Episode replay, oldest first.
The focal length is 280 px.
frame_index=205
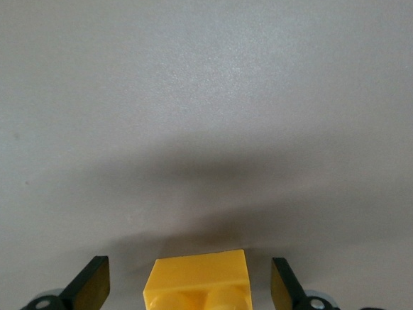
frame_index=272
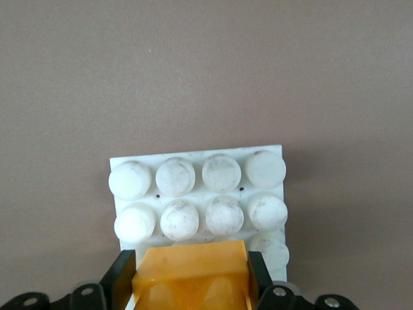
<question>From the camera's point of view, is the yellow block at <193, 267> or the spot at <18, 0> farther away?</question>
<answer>spot at <18, 0></answer>
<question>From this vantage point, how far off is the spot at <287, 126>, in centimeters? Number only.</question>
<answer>20.9</answer>
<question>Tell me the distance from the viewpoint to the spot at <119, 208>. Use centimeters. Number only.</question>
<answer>20.4</answer>
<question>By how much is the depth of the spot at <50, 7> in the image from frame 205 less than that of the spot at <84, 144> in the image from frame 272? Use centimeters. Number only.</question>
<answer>3.4</answer>
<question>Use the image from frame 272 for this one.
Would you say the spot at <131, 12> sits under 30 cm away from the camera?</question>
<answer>yes</answer>
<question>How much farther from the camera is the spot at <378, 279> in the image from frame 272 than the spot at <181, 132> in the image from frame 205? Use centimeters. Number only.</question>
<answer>4.8</answer>
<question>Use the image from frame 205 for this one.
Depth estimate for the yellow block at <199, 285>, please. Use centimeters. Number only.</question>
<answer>16.0</answer>
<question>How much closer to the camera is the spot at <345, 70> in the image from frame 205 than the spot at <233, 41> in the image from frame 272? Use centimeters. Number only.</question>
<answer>3.0</answer>
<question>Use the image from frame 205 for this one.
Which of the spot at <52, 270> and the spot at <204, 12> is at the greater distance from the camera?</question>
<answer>spot at <52, 270></answer>
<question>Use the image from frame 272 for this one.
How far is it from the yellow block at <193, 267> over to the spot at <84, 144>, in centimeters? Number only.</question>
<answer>12.1</answer>
